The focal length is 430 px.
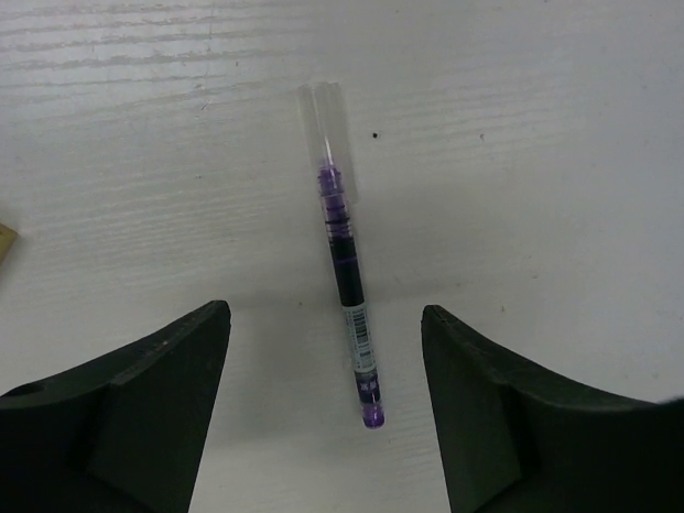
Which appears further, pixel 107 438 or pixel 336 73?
pixel 336 73

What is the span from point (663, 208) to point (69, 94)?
236 millimetres

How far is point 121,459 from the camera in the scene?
0.08 meters

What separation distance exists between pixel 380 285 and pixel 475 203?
0.165 ft

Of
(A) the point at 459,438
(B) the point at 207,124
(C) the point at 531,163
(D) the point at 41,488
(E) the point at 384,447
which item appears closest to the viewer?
(D) the point at 41,488

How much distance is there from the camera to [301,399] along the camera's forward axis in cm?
18.2

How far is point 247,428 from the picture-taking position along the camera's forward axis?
0.18 metres

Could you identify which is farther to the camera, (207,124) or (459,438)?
(207,124)

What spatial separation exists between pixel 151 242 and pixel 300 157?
6.3cm

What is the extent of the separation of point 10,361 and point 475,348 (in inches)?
6.67

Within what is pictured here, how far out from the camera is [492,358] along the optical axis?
3.70 inches

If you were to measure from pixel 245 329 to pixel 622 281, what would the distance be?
0.17 m

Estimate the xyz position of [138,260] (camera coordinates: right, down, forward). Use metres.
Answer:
(-0.076, 0.001, 0.159)

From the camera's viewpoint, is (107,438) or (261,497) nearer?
(107,438)

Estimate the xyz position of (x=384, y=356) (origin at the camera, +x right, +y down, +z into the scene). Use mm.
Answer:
(18, 42, 183)

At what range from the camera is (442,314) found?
0.13 metres

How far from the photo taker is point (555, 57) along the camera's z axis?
0.16 meters

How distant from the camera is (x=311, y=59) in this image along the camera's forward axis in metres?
0.15

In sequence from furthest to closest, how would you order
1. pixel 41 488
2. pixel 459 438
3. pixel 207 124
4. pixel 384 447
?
pixel 384 447 > pixel 207 124 > pixel 459 438 > pixel 41 488

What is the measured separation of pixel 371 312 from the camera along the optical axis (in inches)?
6.98

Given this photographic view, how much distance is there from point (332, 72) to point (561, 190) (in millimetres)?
104

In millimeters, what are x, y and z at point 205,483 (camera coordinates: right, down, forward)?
(-60, 100, 185)

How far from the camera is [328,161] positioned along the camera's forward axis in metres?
0.16
